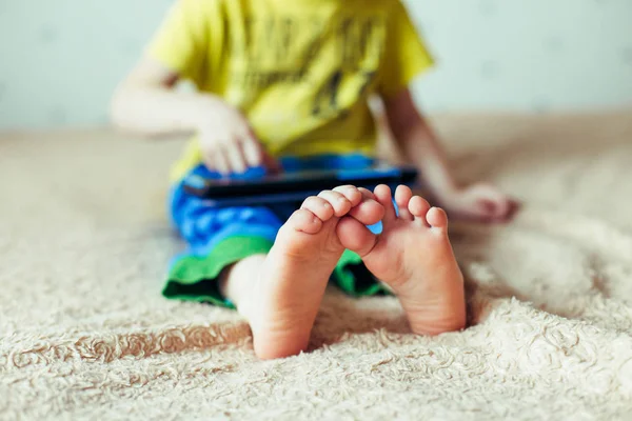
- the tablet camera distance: 103.0cm
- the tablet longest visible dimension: 24.0cm
